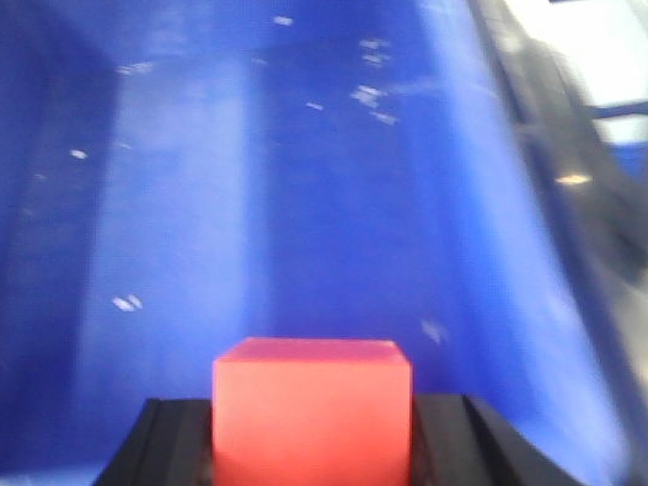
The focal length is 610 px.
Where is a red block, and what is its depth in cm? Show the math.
Pixel: (311, 422)
Edges: (213, 446), (409, 450)
Size in the image = √((409 - 213)² + (450 - 446)²) = 196 px
True size ≈ 3.3 cm
Distance from the camera = focal length × true size / size in the image = 610 × 3.3 / 196 = 10.3 cm
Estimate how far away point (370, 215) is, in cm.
45.7
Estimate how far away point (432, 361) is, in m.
0.384
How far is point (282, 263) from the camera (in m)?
0.441
